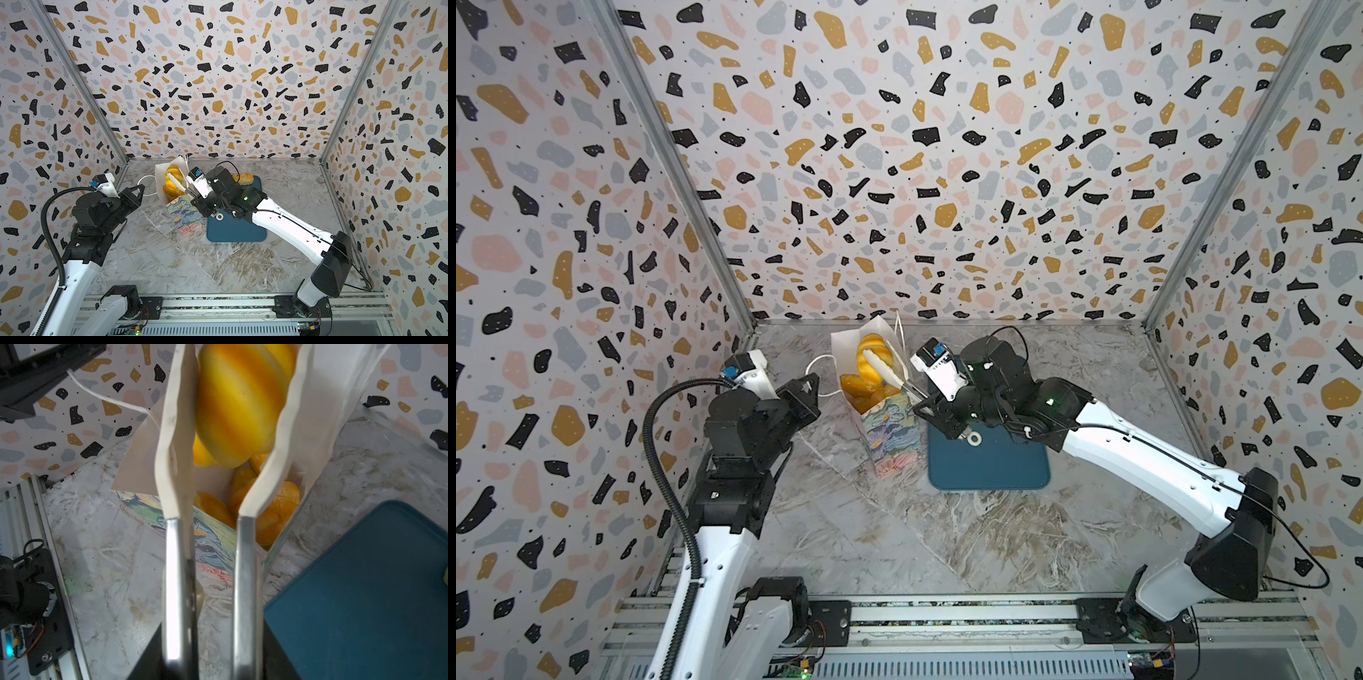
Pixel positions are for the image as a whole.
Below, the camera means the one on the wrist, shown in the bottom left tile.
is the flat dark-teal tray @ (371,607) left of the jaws No
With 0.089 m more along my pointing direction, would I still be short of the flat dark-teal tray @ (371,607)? Yes
